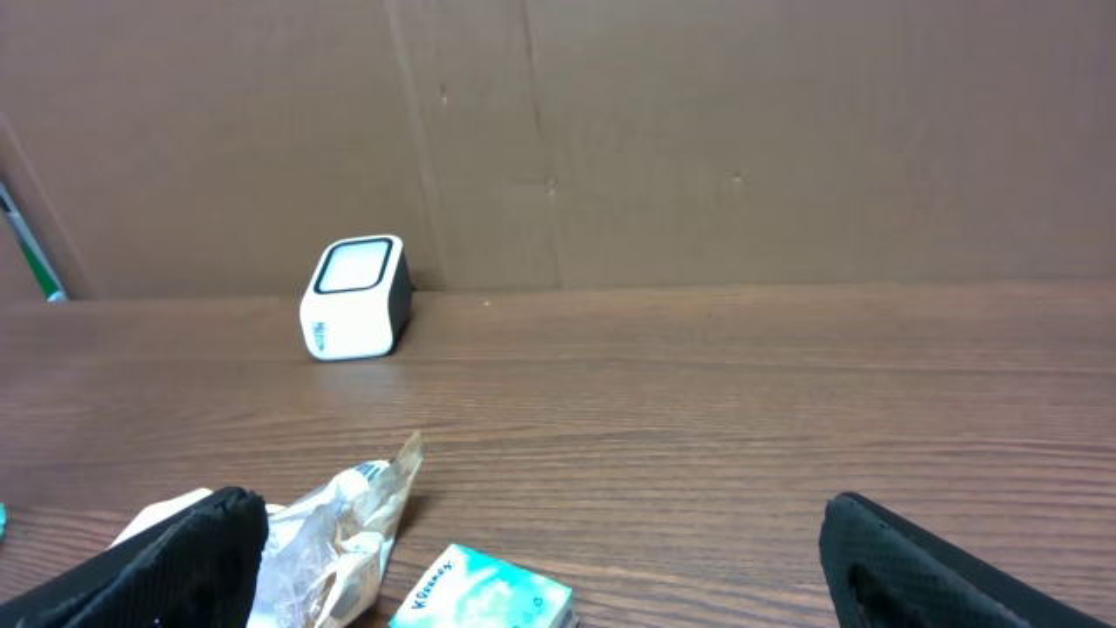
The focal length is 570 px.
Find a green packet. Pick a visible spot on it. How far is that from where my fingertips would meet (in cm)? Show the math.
Where the fingertips would meet: at (551, 519), depth ≈ 9.5 cm
Green packet: at (475, 592), depth ≈ 26.5 cm
Forward = object depth - fingertip depth = 26.5 - 9.5 = 17.0 cm
Right of the fingertips ≈ -3.6 cm
Down from the fingertips ≈ 9.7 cm
Distance = sqrt(forward^2 + right^2 + down^2) = sqrt(17.0^2 + (-3.6)^2 + 9.7^2) = 19.9 cm
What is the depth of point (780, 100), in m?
0.517
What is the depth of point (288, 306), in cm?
71.6
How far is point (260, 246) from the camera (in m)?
0.750
